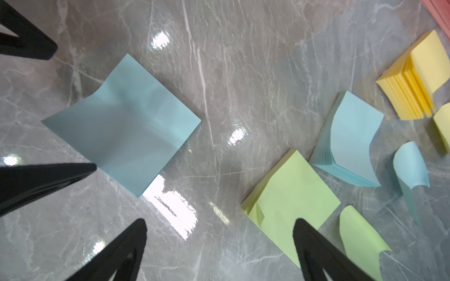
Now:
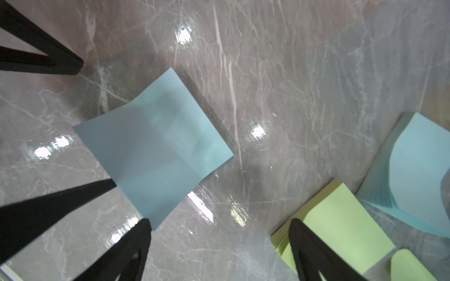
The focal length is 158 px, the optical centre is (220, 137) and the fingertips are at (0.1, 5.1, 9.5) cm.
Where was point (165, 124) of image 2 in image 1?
[136, 105]
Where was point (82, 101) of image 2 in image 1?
[52, 81]
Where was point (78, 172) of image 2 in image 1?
[48, 153]
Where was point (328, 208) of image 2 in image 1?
[287, 174]
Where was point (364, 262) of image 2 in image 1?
[317, 220]
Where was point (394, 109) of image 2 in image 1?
[332, 90]
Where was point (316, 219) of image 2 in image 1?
[277, 185]
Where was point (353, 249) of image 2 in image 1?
[309, 209]
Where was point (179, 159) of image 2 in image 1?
[153, 134]
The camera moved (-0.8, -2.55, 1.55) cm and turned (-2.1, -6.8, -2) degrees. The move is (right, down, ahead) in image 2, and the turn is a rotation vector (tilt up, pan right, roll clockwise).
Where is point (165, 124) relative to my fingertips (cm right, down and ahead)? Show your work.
In image 1: (136, 105)
Lens distortion: small
Corrected for the turn = (136, 105) rotated by (2.1, 6.8, 2) degrees = (159, 98)
Parallax in y = 98 - 124 = -26 px
Pixels from centre = 98 - 137 = -39 px
Depth = (focal length * move down - pixels from centre * move ahead) / parallax = (158 * (-2.55) - (-39) * 1.55) / (-26) = (-402.9 - (-60.45)) / (-26) = -342.45 / (-26) = 13.2 cm
Right of the camera = (x - centre x) * depth / focal length = (165 - 220) * 13.2 / 158 = -4.6 cm
Down from the camera = (y - centre y) * depth / focal length = (124 - 137) * 13.2 / 158 = -1.1 cm
Offset = (right, down, depth) - fingertips = (-4.6, -1.1, 13.2) - (0.1, 5.1, 9.5) = (-4.7, -6.2, 3.7) cm
Would the fingertips close on that exact spot? no
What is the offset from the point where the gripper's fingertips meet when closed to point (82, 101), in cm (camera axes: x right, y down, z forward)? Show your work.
In image 1: (52, 81)
Lens distortion: small
Corrected for the turn = (52, 81) rotated by (2.1, 6.8, 2) degrees = (88, 76)
Parallax in y = 76 - 101 = -25 px
Pixels from centre = 76 - 137 = -61 px
Depth = (focal length * move down - pixels from centre * move ahead) / parallax = (158 * (-2.55) - (-61) * 1.55) / (-25) = (-402.9 - (-94.55)) / (-25) = -308.35 / (-25) = 12.3 cm
Right of the camera: about -10.8 cm
Down from the camera: about -2.6 cm
Offset = (right, down, depth) - fingertips = (-10.8, -2.6, 12.3) - (0.1, 5.1, 9.5) = (-10.9, -7.7, 2.8) cm
Would the fingertips close on that exact spot? no
